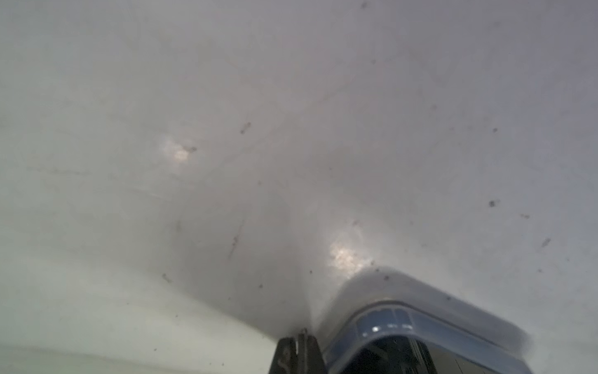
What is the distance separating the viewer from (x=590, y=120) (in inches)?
2.59

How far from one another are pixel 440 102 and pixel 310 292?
63 millimetres

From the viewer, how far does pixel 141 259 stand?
0.081 m

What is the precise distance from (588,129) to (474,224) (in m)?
0.031

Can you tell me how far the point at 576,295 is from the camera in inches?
3.65

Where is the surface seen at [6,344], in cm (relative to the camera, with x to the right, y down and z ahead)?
(-10.2, 5.1, 9.2)

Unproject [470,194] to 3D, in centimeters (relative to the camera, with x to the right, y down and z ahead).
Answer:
(4.5, 0.2, 7.4)

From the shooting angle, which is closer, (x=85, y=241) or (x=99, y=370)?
(x=85, y=241)

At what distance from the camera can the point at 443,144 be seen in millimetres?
68

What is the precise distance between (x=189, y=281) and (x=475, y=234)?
0.086m

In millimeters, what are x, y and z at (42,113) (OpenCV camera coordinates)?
(-57, -15, 59)

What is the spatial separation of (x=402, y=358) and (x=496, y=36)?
0.091 metres

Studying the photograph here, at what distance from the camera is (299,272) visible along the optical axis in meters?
0.086

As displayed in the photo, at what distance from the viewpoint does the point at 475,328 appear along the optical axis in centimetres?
10.0

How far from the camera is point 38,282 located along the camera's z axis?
81mm

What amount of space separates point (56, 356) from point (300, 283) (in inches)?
3.68

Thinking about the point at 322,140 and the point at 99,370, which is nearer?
the point at 322,140

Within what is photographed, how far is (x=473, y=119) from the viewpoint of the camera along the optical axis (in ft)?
0.214

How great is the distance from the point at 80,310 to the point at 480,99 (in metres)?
0.127

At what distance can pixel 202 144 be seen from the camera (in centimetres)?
6.5
